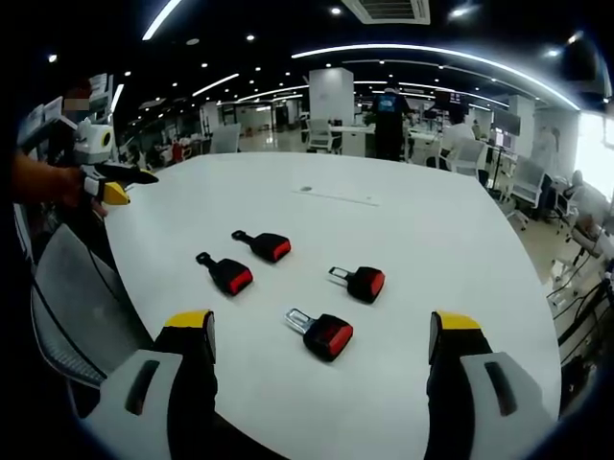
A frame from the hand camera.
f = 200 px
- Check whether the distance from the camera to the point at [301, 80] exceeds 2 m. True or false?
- true
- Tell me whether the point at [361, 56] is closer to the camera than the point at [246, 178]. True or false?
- false
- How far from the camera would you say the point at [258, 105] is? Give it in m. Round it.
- The camera is separated from the point at [258, 105] by 5.6 m.
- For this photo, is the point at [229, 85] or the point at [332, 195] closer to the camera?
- In the depth comparison of the point at [229, 85] and the point at [332, 195], the closer one is the point at [332, 195].
